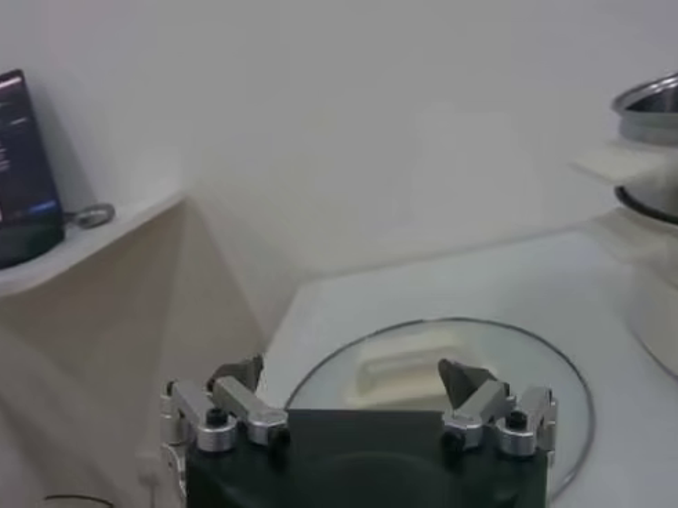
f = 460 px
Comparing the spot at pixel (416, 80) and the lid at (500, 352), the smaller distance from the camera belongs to the lid at (500, 352).
